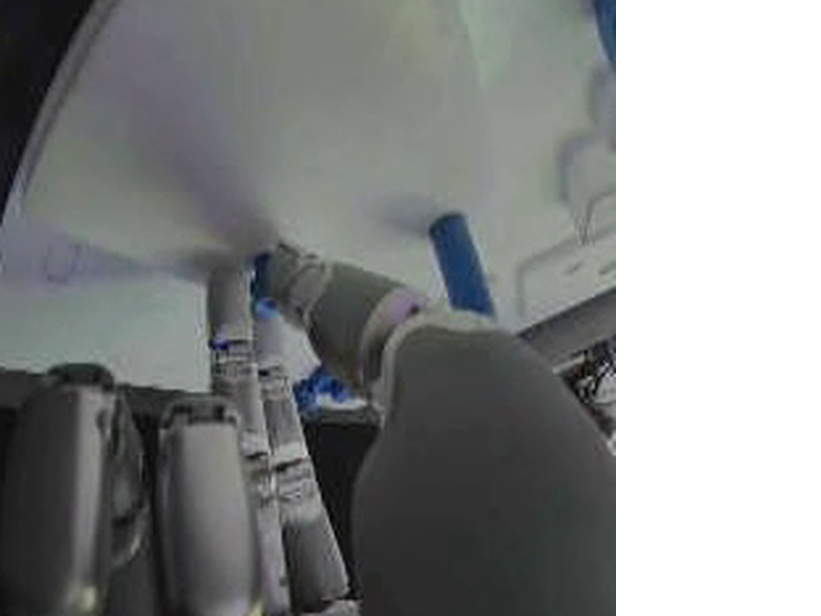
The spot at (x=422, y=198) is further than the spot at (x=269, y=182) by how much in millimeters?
The spot at (x=422, y=198) sits 24 millimetres further back.
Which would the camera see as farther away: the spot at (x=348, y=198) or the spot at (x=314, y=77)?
the spot at (x=348, y=198)
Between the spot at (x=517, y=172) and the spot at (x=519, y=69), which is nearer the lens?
The spot at (x=519, y=69), by the look of it.
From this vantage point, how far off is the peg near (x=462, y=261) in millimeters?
Looks like 126 millimetres.
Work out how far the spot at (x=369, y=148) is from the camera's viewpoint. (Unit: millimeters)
Maybe 111 millimetres.
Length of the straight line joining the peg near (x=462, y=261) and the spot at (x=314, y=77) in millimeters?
Estimated: 76 millimetres.
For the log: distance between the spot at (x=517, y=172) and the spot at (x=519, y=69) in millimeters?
Straight line: 47 millimetres.
